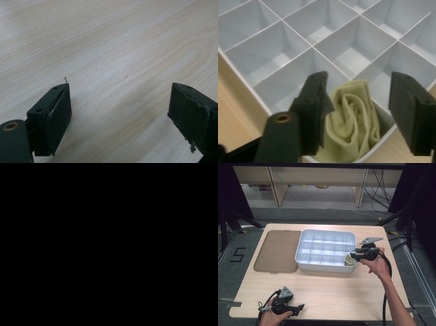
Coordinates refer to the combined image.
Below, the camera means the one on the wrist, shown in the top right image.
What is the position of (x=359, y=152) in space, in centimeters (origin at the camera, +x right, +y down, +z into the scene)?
(2.6, 5.6, 15.1)

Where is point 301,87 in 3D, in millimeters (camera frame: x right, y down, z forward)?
(-33, 8, 250)

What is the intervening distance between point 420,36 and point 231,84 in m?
0.275

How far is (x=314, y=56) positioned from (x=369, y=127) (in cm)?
10.8

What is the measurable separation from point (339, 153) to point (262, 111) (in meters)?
0.129

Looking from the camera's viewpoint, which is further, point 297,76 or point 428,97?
point 297,76

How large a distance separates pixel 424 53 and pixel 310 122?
25.4cm

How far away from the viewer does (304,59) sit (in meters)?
0.218

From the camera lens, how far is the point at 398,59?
23.0 cm

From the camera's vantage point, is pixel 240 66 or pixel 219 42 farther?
pixel 219 42

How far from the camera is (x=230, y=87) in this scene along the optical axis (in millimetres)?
262

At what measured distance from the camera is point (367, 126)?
15.8 cm

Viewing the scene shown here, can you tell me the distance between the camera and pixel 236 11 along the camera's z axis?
25.3 centimetres

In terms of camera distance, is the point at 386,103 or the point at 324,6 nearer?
the point at 386,103

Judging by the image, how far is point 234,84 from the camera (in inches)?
10.40

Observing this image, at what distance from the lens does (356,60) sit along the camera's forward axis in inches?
10.56

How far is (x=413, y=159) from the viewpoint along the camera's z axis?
0.203 metres

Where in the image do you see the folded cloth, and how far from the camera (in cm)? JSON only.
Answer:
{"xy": [352, 120], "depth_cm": 16.1}
